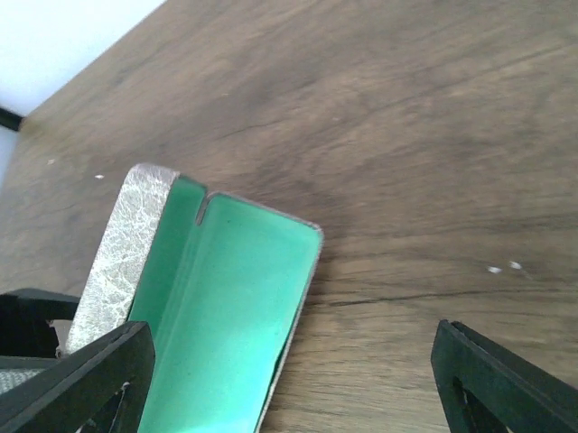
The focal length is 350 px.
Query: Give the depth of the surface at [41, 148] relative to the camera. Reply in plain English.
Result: Relative to the camera, the surface at [41, 148] sits at a depth of 58.4 cm.
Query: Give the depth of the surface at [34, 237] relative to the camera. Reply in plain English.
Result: Relative to the camera, the surface at [34, 237] sits at a depth of 48.0 cm.
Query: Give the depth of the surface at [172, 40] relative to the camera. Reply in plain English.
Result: Relative to the camera, the surface at [172, 40] sits at a depth of 40.9 cm.
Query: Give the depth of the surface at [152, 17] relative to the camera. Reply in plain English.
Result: Relative to the camera, the surface at [152, 17] sits at a depth of 46.8 cm.
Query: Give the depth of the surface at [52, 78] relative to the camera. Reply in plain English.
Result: Relative to the camera, the surface at [52, 78] sits at a depth of 62.3 cm.
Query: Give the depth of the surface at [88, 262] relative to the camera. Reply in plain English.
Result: Relative to the camera, the surface at [88, 262] sits at a depth of 36.8 cm.
